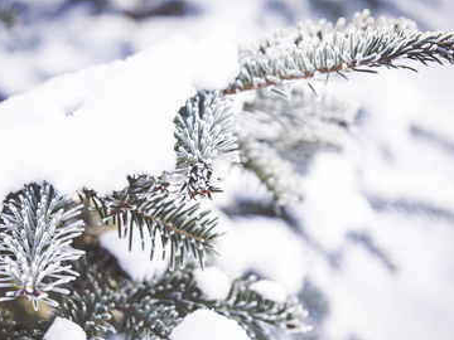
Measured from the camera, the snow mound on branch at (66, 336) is 242 mm away.
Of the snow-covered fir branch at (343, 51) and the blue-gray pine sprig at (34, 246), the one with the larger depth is the snow-covered fir branch.
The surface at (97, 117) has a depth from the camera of 249 mm.
